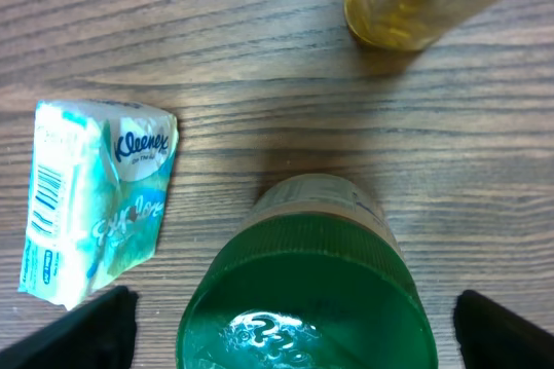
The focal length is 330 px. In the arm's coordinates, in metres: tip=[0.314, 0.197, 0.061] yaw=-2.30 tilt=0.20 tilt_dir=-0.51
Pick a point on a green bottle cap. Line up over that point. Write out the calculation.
Green bottle cap: pixel (307, 302)
Spot straight below the gripper: (303, 305)
Error right in the image: about 0.001 m
Error up in the image: about 0.012 m
Image right, in the arm's axes = (cos(yaw), sin(yaw)) = (cos(-2.30), sin(-2.30)) = (-0.666, -0.746)
Image up, in the arm's axes = (-sin(yaw), cos(yaw)) = (0.746, -0.666)
Move = error right * image right + error up * image up = 0.001 * (-0.666, -0.746) + 0.012 * (0.746, -0.666) = (0.008, -0.009) m
Goal = tip + move = (0.314, 0.197) + (0.008, -0.009) = (0.322, 0.188) m
Distance to move = sqrt(0.008^2 + (-0.009)^2) = 0.012 m
Already lined up (within 0.02 m)? 0.012 < 0.02, so yes
